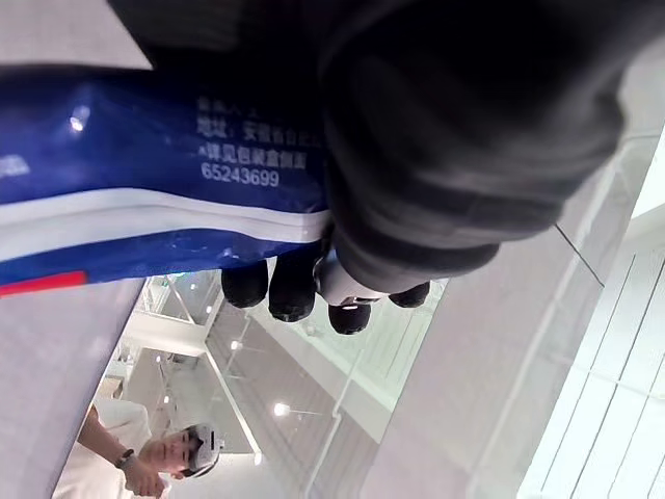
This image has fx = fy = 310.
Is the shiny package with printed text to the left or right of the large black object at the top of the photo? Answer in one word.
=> Left
From the camera, how far is point (250, 202) in centimeters?
=> around 8.4 centimeters
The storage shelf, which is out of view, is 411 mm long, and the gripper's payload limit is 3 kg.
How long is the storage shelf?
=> 411 mm
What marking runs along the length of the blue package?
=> A curved white stripe
Estimate how far from the lens point (511, 279) is. Give it in centimeters.
=> around 97.7 centimeters
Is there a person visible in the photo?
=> Yes, a person can be seen near the bottom left.
If I drew a straight line from point (206, 40) to the tube @ (126, 199), how long would it be in centimeters?
=> around 4.1 centimeters
